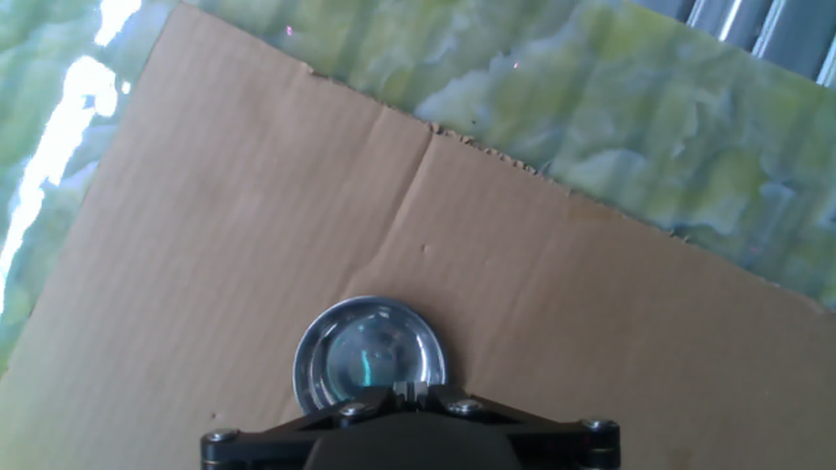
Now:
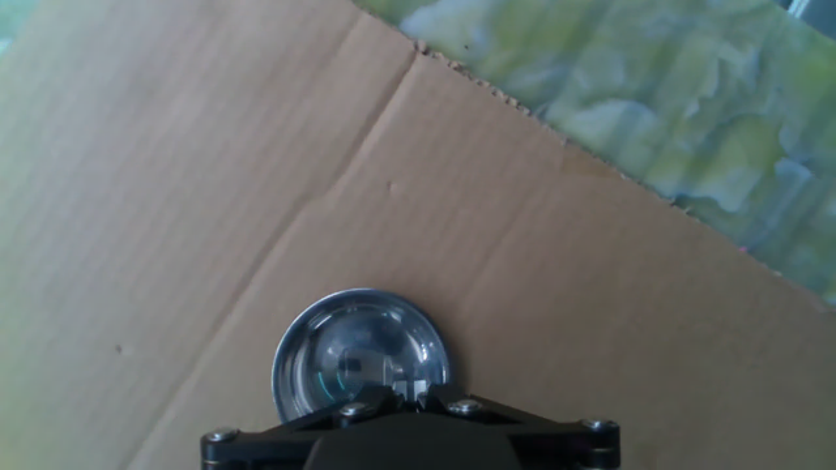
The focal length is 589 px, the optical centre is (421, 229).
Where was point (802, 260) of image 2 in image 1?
[797, 269]
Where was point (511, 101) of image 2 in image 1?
[518, 163]
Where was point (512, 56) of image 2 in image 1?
[514, 124]
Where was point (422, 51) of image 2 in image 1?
[436, 131]
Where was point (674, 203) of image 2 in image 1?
[674, 233]
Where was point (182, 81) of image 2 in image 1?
[240, 182]
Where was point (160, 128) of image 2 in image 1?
[226, 223]
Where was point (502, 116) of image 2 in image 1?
[512, 177]
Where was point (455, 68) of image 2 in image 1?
[466, 142]
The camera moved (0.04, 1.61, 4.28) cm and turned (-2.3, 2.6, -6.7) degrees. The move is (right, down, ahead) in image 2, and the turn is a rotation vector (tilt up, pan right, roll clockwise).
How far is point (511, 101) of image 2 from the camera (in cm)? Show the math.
Same point in image 1: (518, 163)
Lens distortion: small
Without the rotation = (518, 163) rotated by (2.3, -2.6, 6.7) degrees = (500, 150)
Shift in y = 150 - 101 = 49 px
Pixels from centre = 150 - 229 = -79 px
Depth = (focal length · move down - pixels from centre · move ahead) / shift = (589 · 1.61 - (-79) · 4.28) / 49 = (948.29 - (-338.12)) / 49 = 1286.41 / 49 = 26.3 cm
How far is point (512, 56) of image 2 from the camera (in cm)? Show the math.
Same point in image 1: (514, 124)
Lens distortion: small
Without the rotation = (514, 124) rotated by (2.3, -2.6, 6.7) degrees = (500, 110)
Shift in y = 110 - 56 = 54 px
Pixels from centre = 110 - 229 = -119 px
Depth = (focal length · move down - pixels from centre · move ahead) / shift = (589 · 1.61 - (-119) · 4.28) / 54 = (948.29 - (-509.32)) / 54 = 1457.61 / 54 = 27.0 cm
